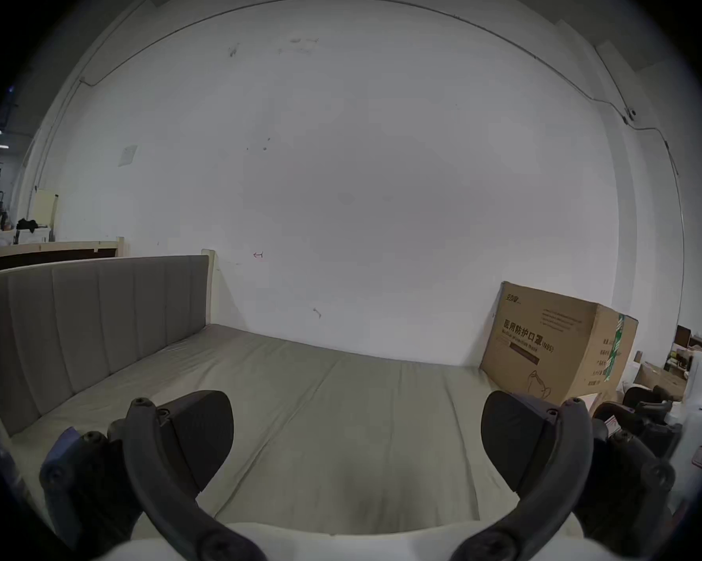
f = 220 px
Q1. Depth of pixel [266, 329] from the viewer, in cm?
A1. 106.7 centimetres

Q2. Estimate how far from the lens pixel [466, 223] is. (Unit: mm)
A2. 998 millimetres

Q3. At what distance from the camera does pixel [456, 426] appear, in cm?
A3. 55.5 centimetres

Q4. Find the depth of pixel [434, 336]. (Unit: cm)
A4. 105.8 centimetres

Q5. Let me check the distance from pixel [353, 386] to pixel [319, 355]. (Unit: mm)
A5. 263 millimetres

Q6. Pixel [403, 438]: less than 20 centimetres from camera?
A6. no

